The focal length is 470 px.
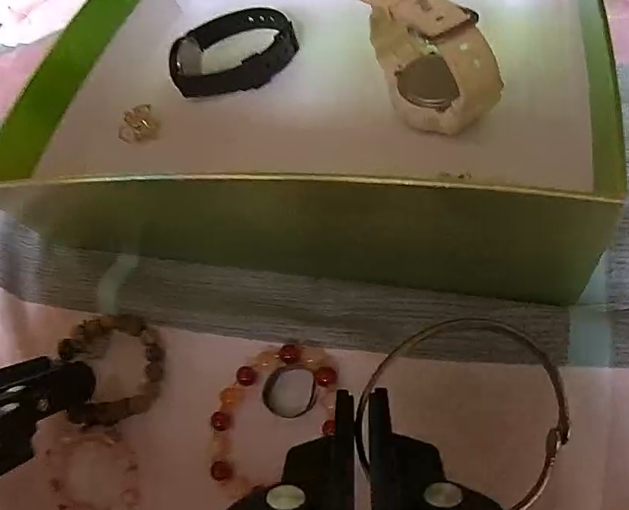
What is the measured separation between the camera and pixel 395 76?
200 mm

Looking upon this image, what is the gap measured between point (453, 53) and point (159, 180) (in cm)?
10.7

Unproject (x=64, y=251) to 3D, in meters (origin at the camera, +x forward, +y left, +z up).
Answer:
(0.247, 0.146, 0.004)

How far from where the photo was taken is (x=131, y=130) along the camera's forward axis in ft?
0.85

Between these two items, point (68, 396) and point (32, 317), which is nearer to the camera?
point (68, 396)

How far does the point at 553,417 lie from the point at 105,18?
1.066ft

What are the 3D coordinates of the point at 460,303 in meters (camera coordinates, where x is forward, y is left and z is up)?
(0.162, -0.052, -0.017)

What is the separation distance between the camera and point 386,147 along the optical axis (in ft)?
0.66

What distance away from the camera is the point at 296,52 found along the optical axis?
25.2cm

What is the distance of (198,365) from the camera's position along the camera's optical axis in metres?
0.19

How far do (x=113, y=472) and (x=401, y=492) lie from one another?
0.15 m

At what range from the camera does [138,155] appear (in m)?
0.26

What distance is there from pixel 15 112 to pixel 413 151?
0.694 feet

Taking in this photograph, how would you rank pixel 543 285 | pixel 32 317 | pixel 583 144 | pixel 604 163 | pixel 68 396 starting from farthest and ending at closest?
1. pixel 32 317
2. pixel 68 396
3. pixel 583 144
4. pixel 543 285
5. pixel 604 163

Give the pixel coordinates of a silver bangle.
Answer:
(532, 352)

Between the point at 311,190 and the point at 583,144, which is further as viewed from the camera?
the point at 583,144

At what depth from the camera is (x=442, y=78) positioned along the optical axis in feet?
0.62

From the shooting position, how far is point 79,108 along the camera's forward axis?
25.5 cm
